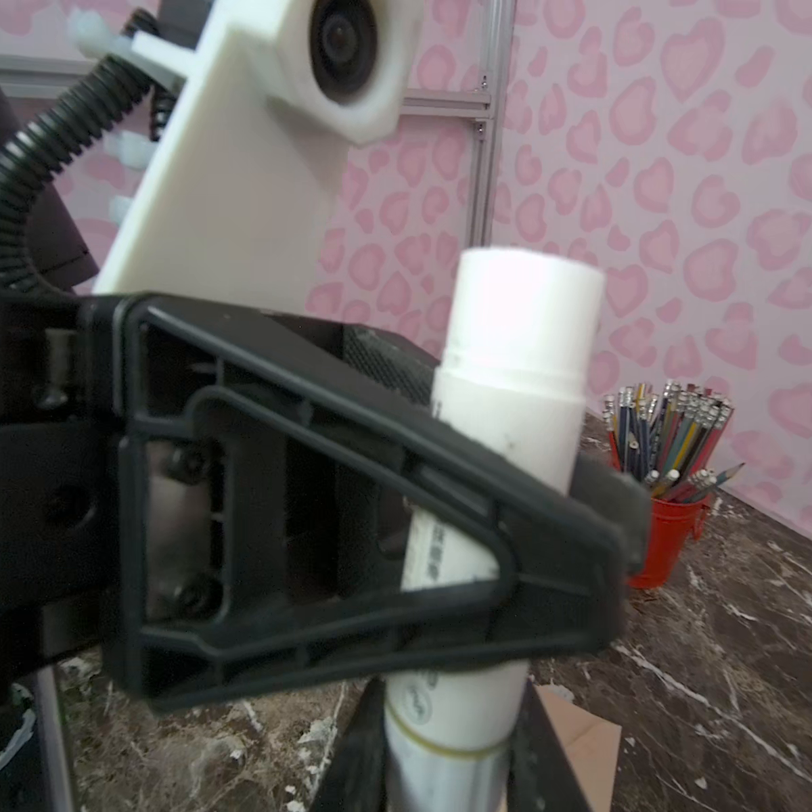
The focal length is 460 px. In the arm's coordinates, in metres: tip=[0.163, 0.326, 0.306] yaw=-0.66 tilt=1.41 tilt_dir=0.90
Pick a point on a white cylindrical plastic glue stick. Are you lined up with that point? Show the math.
White cylindrical plastic glue stick: pixel (513, 366)
Spot straight below the gripper: (436, 667)
Error right in the image: about 0.010 m
Error up in the image: about 0.010 m
Image right, in the arm's axes = (cos(yaw), sin(yaw)) = (cos(-0.66), sin(-0.66)) = (0.790, -0.613)
Image up, in the arm's axes = (-sin(yaw), cos(yaw)) = (0.613, 0.790)
Move = error right * image right + error up * image up = 0.010 * (0.790, -0.613) + 0.010 * (0.613, 0.790) = (0.014, 0.002) m
Target = tip + move = (0.163, 0.326) + (0.014, 0.002) = (0.177, 0.328) m
Distance to move = sqrt(0.014^2 + 0.002^2) = 0.014 m
Lined up (within 0.02 m)? 0.014 < 0.02, so yes
